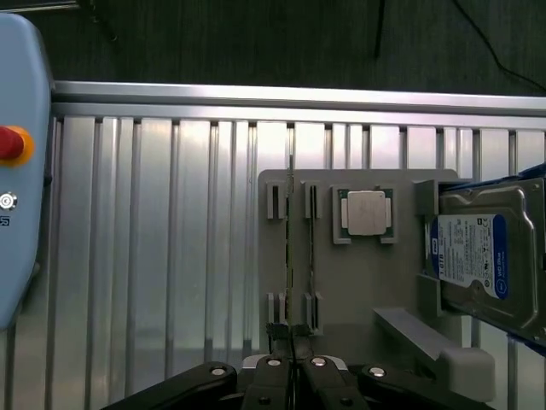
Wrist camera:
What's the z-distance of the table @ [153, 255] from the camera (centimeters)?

34.1

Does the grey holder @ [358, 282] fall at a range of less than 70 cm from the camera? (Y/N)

Y

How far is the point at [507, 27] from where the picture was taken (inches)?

49.6

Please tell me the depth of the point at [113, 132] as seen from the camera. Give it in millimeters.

344

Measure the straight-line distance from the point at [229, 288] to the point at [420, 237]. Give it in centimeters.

20.2

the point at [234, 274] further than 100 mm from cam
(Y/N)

Y

